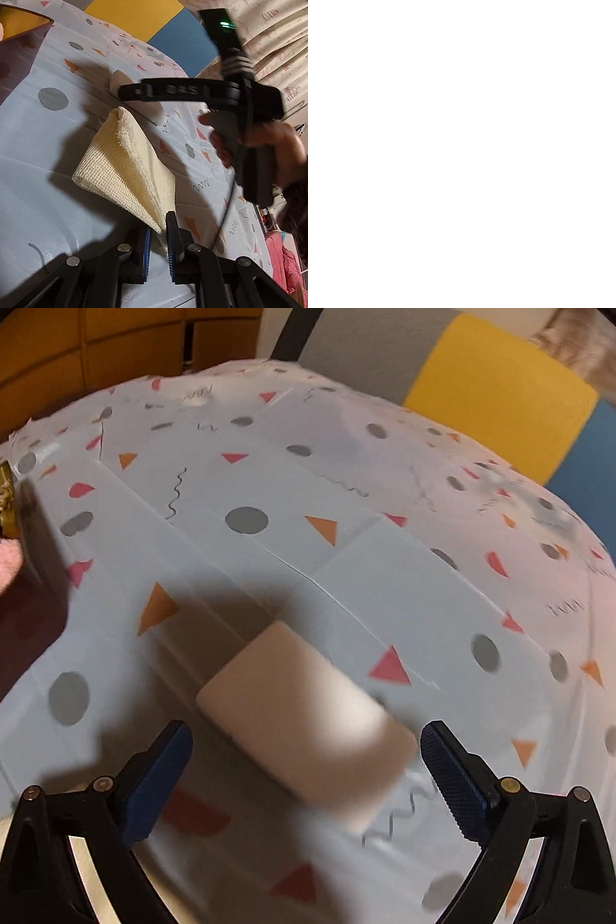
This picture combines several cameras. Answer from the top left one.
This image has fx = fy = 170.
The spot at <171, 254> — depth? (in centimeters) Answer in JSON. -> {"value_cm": 6.9}
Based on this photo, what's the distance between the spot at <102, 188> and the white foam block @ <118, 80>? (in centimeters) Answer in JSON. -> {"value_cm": 17.1}
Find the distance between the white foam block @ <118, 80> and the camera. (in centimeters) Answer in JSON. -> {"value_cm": 20.4}
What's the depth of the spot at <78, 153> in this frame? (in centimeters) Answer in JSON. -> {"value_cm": 11.3}
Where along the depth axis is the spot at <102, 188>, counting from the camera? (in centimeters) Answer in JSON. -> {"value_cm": 8.0}
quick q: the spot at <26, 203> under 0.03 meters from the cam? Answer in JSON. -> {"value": false}
